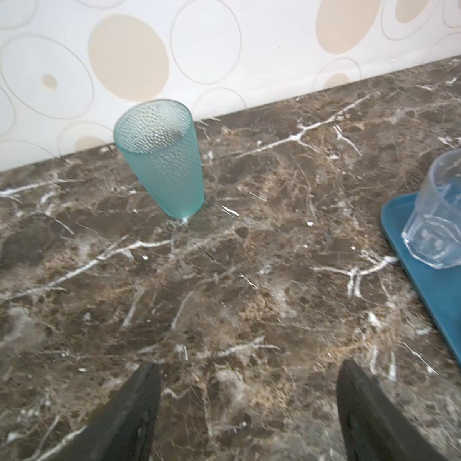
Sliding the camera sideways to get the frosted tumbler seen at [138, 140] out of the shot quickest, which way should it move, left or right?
right

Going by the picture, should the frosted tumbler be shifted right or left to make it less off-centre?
right

